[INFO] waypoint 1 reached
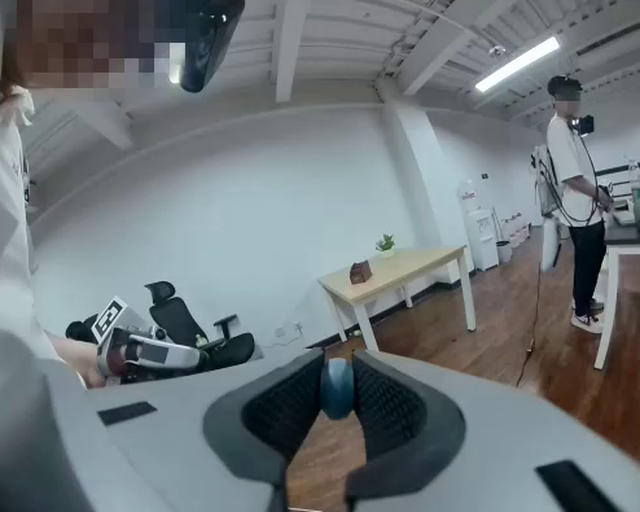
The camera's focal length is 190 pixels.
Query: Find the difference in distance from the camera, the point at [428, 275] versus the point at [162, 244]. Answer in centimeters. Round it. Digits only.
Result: 57
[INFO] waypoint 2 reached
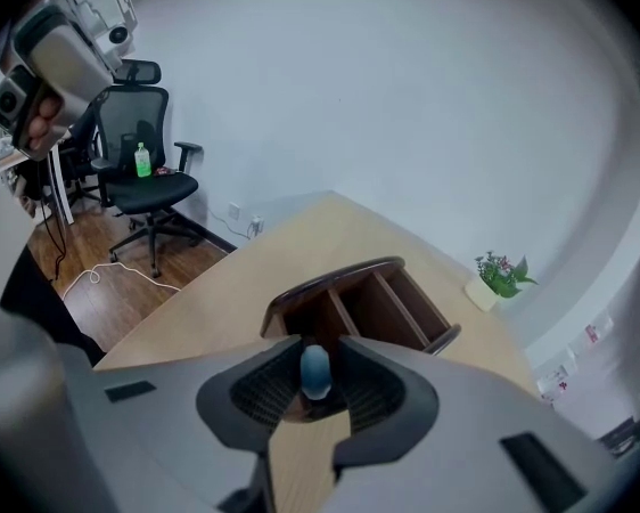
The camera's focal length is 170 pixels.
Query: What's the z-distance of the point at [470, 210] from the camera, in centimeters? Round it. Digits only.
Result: 63
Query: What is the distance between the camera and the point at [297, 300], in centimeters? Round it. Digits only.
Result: 18
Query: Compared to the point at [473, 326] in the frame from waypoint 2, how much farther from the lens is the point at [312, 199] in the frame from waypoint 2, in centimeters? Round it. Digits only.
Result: 48
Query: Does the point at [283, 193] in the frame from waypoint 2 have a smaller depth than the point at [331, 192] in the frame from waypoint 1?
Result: Yes
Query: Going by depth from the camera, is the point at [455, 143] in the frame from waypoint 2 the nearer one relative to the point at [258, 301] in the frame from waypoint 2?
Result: No
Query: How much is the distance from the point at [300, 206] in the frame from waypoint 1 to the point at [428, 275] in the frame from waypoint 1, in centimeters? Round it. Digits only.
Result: 176
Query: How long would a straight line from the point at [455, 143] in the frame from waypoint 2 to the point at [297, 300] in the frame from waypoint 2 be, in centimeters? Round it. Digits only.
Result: 85
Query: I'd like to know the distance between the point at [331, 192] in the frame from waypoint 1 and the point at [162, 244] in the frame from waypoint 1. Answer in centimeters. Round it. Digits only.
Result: 178
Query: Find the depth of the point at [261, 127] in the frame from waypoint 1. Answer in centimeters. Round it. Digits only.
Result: 186
